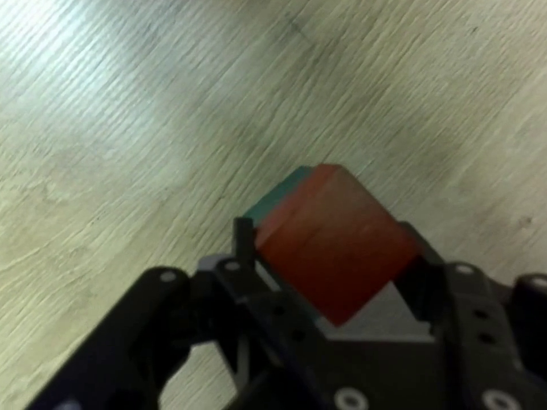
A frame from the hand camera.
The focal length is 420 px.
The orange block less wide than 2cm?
No.
